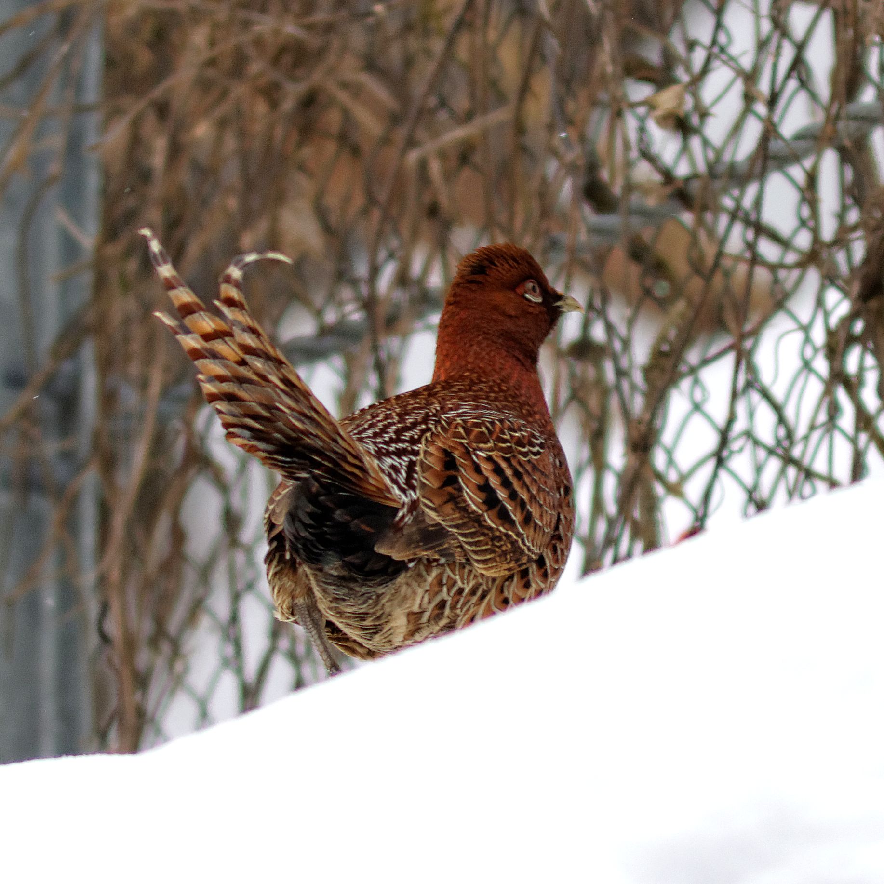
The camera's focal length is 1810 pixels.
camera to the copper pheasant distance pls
The copper pheasant sits 104.5cm from the camera.
